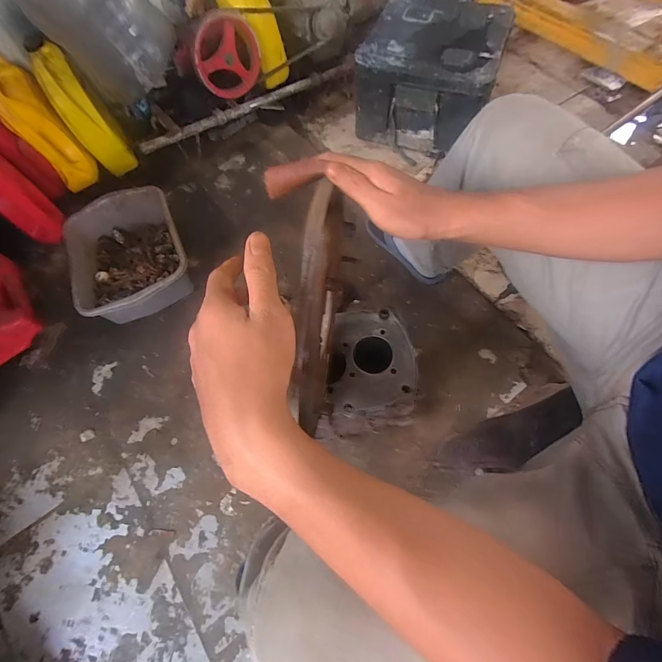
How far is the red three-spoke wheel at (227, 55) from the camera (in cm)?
97.0
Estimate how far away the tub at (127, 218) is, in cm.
89.5
